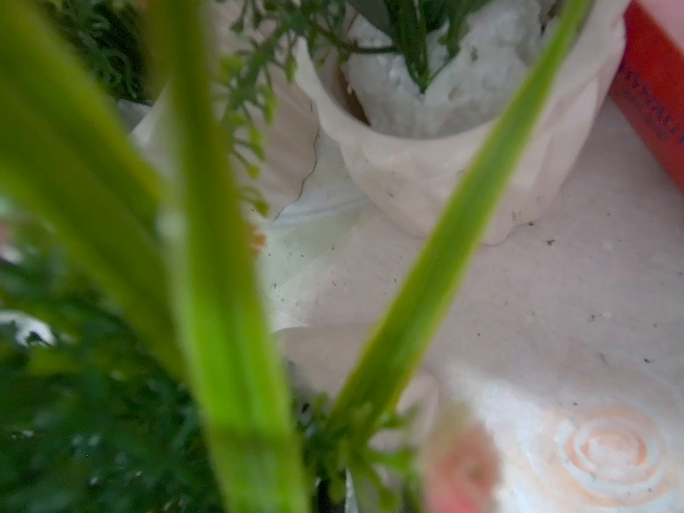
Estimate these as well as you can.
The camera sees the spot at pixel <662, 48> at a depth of 3.7 inches.
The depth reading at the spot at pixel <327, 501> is 2.8 inches.
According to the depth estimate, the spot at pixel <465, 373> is 5.5 inches from the camera.
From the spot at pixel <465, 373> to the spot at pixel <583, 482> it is 2.2 inches.
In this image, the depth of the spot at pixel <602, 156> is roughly 5.0 inches.
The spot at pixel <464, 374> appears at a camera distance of 5.5 inches.
